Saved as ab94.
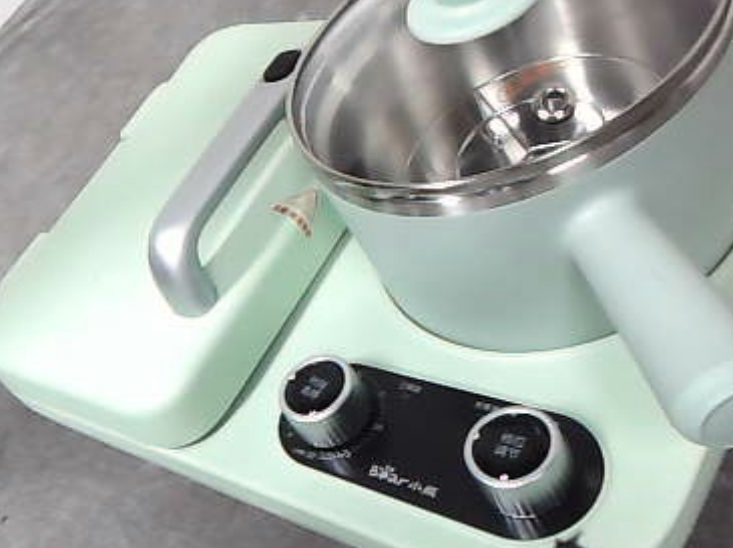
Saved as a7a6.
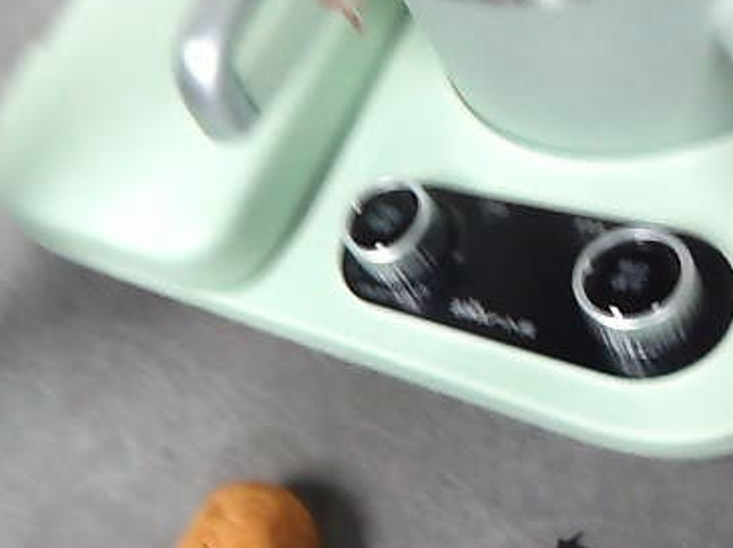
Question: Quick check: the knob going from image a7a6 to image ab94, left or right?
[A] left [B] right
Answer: [A]

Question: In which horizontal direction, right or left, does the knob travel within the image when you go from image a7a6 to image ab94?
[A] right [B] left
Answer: [B]

